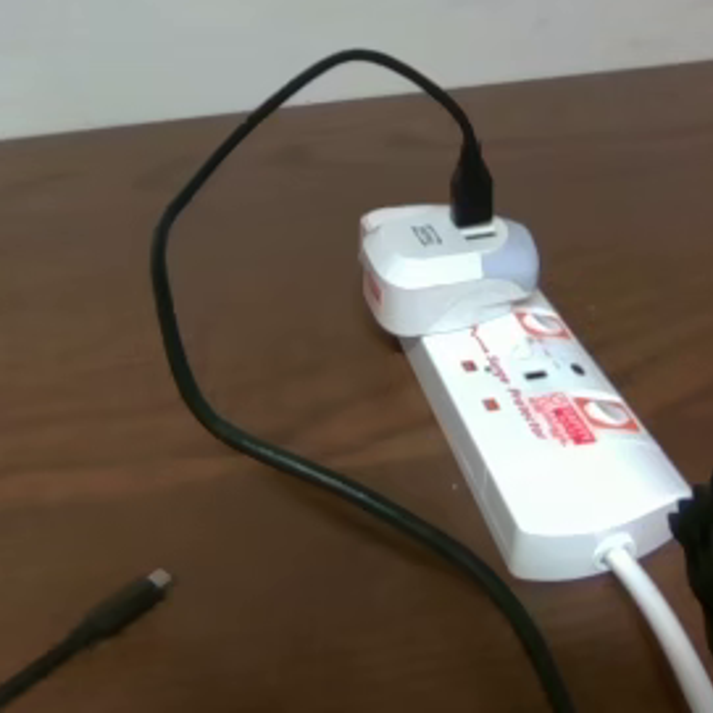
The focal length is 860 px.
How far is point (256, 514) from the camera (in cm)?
30.6
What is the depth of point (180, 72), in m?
0.60
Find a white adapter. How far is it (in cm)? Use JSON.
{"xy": [448, 274], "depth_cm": 34.0}
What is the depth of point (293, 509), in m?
0.31
